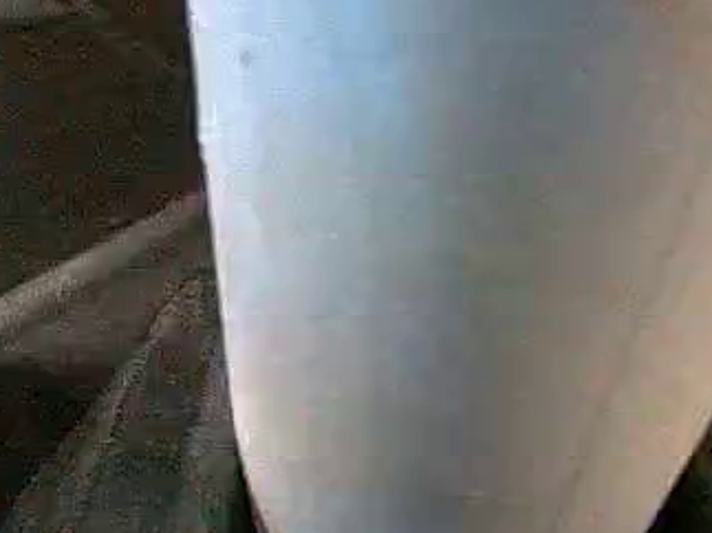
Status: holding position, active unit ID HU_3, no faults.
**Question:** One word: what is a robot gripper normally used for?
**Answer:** Grasping

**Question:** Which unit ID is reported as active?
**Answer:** Unit HU_3

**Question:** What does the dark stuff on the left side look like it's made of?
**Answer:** It looks like dark, creased fabric, though the image is too grainy to be certain.

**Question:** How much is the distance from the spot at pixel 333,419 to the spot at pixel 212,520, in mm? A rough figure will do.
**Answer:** 14

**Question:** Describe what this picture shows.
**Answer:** A blurry close-up of a smooth, pale grey-white surface with a curved edge fills most of the view, with a dark, grainy background containing a lighter diagonal strip on the left.

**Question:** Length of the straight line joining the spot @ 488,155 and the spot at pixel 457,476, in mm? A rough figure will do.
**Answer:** 26

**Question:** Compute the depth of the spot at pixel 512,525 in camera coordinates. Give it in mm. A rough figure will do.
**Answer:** 65

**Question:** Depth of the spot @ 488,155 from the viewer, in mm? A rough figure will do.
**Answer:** 45

